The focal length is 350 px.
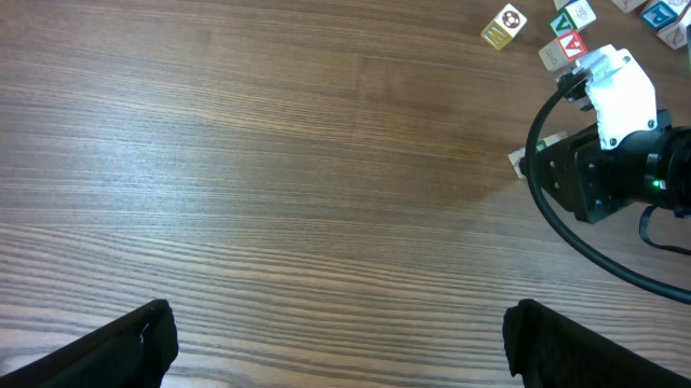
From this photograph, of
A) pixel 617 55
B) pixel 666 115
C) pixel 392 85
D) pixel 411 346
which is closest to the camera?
pixel 617 55

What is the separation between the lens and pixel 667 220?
41.6 cm

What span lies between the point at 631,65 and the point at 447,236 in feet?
0.698

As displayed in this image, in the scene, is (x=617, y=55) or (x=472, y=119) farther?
(x=472, y=119)

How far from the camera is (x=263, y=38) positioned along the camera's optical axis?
37.7cm

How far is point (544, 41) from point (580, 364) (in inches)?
18.13

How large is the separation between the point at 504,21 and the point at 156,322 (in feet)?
1.425

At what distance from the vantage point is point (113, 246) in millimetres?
331

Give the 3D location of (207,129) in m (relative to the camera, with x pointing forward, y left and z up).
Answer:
(0.357, 0.142, 0.067)

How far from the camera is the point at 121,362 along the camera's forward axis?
0.074 meters

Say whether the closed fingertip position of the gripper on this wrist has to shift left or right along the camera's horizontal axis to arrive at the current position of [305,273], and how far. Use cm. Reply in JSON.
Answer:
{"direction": "left", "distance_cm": 4.1}

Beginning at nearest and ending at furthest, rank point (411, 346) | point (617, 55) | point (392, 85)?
point (617, 55) → point (411, 346) → point (392, 85)

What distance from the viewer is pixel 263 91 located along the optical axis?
37.0 centimetres

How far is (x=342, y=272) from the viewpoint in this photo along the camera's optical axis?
357mm

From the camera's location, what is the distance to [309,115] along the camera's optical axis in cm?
37.3

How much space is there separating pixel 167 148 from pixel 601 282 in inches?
19.45

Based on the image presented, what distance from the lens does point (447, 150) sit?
1.277ft

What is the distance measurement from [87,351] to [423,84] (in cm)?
38.9

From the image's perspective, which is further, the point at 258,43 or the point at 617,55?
the point at 258,43

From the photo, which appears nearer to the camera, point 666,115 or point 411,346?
point 666,115

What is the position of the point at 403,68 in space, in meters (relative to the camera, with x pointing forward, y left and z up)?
(0.395, -0.064, 0.143)

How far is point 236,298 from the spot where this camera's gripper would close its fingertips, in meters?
0.275

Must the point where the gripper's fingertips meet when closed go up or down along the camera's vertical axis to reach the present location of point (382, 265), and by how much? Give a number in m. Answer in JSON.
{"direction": "down", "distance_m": 0.040}

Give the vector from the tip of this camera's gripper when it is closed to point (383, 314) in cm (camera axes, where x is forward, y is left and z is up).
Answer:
(26.2, -3.9, -8.8)

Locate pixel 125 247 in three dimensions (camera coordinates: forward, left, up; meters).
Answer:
(0.332, 0.211, -0.050)

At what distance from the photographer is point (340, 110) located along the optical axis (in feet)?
1.242

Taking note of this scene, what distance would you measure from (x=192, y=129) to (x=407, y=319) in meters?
0.293
